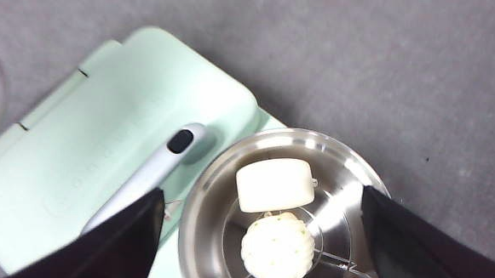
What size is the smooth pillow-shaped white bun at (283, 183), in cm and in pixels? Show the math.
Actual size ≈ 6.4 cm
Edge pixels: (236, 189), (314, 180)
Apparent size = sqrt((314 - 236)^2 + (189 - 180)^2) = 79 px
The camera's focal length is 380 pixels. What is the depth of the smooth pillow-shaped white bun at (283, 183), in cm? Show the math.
Distance from the camera = focal length * actual size / apparent size = 380 * 6.4 / 79 = 30.8 cm
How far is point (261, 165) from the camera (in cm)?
30.3
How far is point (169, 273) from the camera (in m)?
0.340
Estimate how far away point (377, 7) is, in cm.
53.1
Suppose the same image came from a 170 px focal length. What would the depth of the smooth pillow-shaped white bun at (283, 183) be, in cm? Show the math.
Distance from the camera = focal length * actual size / apparent size = 170 * 6.4 / 79 = 13.8 cm
